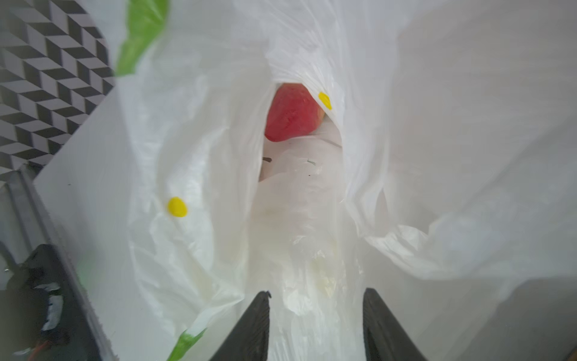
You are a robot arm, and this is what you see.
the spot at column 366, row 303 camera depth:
8 cm
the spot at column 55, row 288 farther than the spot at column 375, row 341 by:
17 cm
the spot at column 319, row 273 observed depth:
18 cm
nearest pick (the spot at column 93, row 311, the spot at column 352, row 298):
the spot at column 352, row 298
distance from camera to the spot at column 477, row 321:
15 cm
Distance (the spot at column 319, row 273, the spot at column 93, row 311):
26 cm
